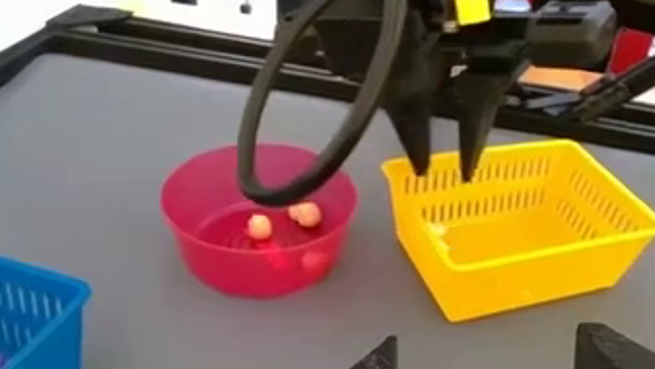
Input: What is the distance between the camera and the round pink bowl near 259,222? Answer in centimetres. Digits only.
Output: 41.8
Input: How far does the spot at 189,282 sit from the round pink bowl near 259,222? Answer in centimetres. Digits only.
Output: 5.8
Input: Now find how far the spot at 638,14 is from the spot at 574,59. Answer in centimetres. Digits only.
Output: 62.3
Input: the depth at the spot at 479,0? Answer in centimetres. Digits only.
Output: 29.0
